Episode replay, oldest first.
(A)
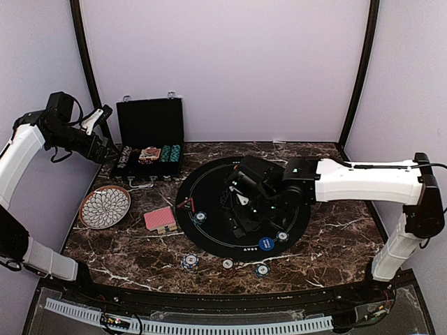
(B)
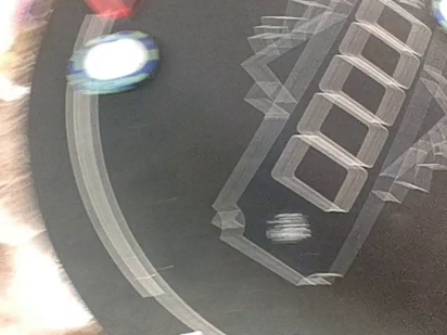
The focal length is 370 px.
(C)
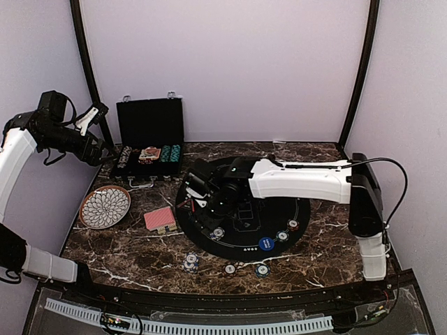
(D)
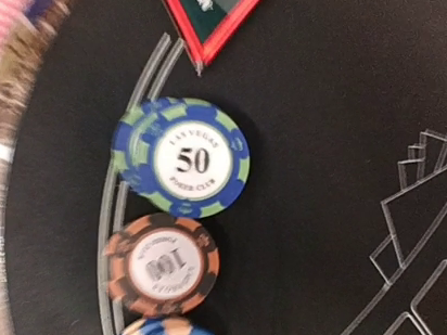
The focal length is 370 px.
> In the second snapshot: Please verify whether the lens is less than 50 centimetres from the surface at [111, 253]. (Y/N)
Y.
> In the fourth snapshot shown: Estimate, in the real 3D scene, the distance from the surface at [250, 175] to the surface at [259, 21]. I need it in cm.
That's roughly 6.7 centimetres.
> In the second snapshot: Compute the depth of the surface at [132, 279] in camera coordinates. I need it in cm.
I'd say 21.9 centimetres.
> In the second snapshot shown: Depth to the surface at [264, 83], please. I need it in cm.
That's 24.6 centimetres.
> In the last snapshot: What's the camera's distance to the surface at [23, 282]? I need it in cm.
It's about 13.2 centimetres away.
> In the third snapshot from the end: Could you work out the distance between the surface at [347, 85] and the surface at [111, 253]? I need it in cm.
Roughly 19.6 centimetres in a straight line.
